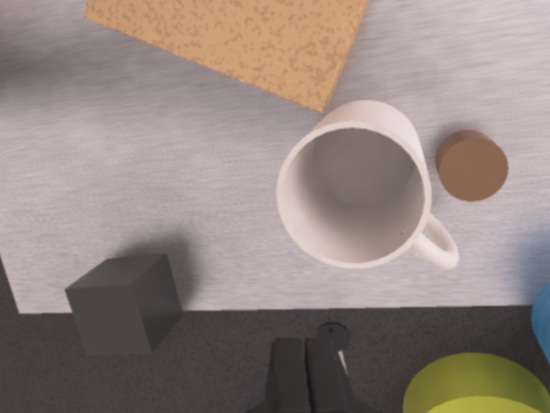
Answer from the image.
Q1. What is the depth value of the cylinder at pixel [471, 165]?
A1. 281 mm.

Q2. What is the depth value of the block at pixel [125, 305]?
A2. 341 mm.

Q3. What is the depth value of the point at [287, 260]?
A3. 363 mm.

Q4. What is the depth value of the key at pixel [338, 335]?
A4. 370 mm.

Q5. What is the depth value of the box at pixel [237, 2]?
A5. 289 mm.

